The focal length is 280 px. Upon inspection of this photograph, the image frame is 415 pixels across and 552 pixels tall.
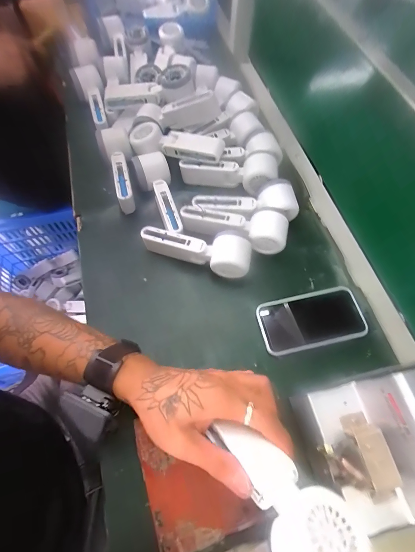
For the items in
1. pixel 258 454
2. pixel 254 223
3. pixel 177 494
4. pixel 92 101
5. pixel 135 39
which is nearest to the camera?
pixel 258 454

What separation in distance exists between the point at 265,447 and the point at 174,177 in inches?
16.75

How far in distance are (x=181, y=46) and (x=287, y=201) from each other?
0.459 m

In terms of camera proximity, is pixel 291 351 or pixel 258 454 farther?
pixel 291 351

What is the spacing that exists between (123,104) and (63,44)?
11.9 cm

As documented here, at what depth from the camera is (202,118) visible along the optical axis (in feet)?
1.637

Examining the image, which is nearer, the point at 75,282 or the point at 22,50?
the point at 22,50

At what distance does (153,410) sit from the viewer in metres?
0.265

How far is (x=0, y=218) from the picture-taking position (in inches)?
31.82

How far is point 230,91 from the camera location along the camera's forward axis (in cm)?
52.8

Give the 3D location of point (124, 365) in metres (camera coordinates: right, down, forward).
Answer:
(-0.086, 0.094, 0.294)

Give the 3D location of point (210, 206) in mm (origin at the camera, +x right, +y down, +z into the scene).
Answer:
(4, -111, 453)

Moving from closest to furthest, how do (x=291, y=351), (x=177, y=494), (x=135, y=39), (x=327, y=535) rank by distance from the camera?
1. (x=327, y=535)
2. (x=177, y=494)
3. (x=291, y=351)
4. (x=135, y=39)

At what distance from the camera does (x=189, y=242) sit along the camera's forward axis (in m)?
0.416

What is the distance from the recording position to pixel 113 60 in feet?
1.686

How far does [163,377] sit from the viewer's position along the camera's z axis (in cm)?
28.4

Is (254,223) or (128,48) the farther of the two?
(128,48)

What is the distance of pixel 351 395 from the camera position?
29.4 cm

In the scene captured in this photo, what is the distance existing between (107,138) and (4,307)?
325 millimetres

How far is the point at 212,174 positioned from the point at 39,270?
0.774 m

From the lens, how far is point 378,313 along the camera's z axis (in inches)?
16.47

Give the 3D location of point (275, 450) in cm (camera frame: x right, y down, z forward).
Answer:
(5.9, 15.2, 24.5)

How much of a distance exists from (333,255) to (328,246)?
1.7cm
